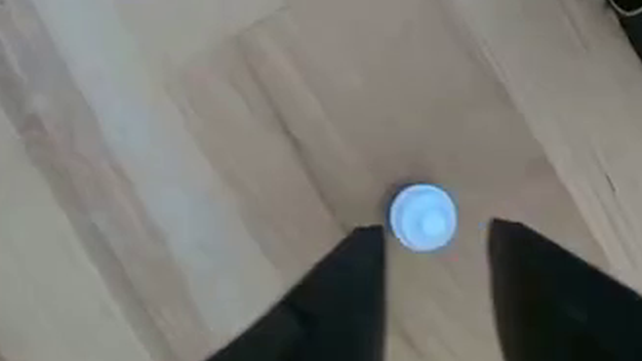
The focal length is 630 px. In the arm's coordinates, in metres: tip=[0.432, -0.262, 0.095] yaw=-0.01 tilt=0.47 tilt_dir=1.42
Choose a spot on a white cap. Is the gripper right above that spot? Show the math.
White cap: at (422, 207)
Spot straight below the gripper: (400, 226)
Offset right in the image ≈ 0.006 m
Offset up in the image ≈ 0.004 m
Image right, in the arm's axes = (cos(yaw), sin(yaw)) = (cos(-0.01), sin(-0.01)) = (1.000, -0.010)
Image up, in the arm's axes = (-sin(yaw), cos(yaw)) = (0.010, 1.000)
Move = offset right × image right + offset up × image up = 0.006 × (1.000, -0.010) + 0.004 × (0.010, 1.000) = (0.006, 0.004) m
New position = tip + move = (0.432, -0.262) + (0.006, 0.004) = (0.438, -0.258) m
Distance to move = √(0.006² + 0.004²) = 0.007 m
Lined up (within 0.02 m)? 0.007 < 0.02, so yes
